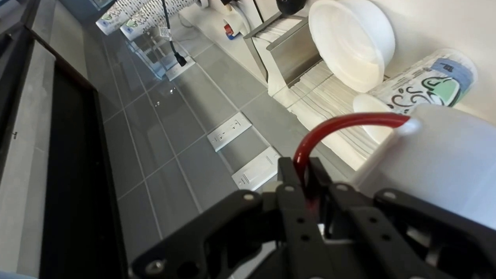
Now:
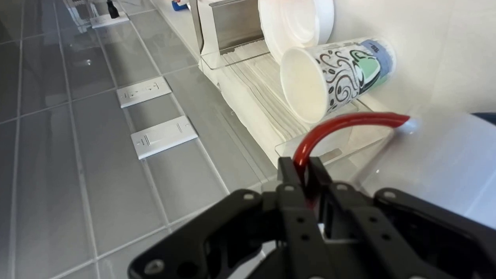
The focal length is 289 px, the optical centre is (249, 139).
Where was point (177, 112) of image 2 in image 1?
[263, 144]
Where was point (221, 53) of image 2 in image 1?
[289, 87]
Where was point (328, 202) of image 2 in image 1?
on the gripper
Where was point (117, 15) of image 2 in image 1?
[184, 61]
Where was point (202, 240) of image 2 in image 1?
on the gripper
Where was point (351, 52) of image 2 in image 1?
[423, 82]
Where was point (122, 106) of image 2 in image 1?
[216, 150]
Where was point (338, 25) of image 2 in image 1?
[400, 42]
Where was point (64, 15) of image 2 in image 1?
[145, 76]
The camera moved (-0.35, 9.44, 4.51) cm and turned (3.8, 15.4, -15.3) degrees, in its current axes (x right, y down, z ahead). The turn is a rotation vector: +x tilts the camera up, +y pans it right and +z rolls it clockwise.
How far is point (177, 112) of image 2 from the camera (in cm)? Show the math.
Match in image 1: (263, 144)
Lens distortion: small
Without the rotation = (263, 144) rotated by (-3.8, -15.4, 15.3) degrees = (181, 157)
Parallax in y = 157 - 112 = 45 px
Pixels from centre = 157 - 139 = 18 px
Depth = (focal length * move down - pixels from centre * move ahead) / parallax = (289 * 9.44 - 18 * 4.51) / 45 = (2728.16 - 81.18) / 45 = 2646.98 / 45 = 58.8 cm
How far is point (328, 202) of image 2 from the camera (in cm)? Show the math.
Match in image 1: it moves with the camera, so can't triangulate
Estimated depth ≈ 12.8 cm
